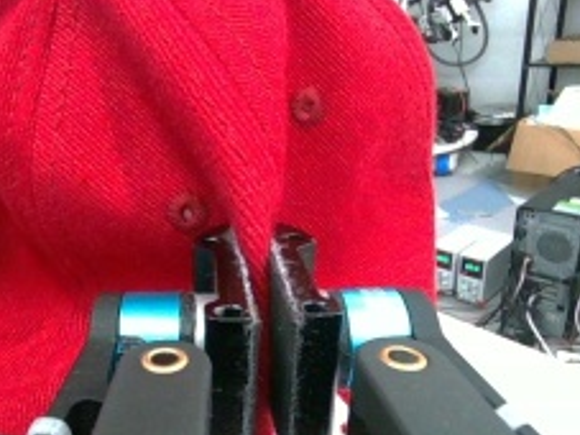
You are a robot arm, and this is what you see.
Operator: How far does the surface at 320,157 lie from the point of view of this shot (millimetres)?
Robot: approximately 134 mm
Operator: How far does the surface at 141,244 lie from the point of view of this shot (millimetres)?
Robot: approximately 119 mm
Operator: How far does the surface at 200,85 lie from the point of view of this shot (millimetres)?
Robot: approximately 103 mm
Operator: How far does the surface at 254,216 lie from the point of view of this shot (millimetres)?
Robot: approximately 108 mm
Operator: How far does the surface at 246,167 lie from the point of view of this shot (millimetres)?
Robot: approximately 106 mm
Operator: How far does the surface at 489,431 lie from the point of view of this shot (millimetres)?
Robot: approximately 61 mm
Operator: Is distance camera to the surface at 571,277 smaller than 700 mm? Return a boolean.
Robot: false
Operator: If you stretched a string from the surface at 141,244 straight to the surface at 489,431, how long would it be (millimetres)?
Robot: approximately 80 mm
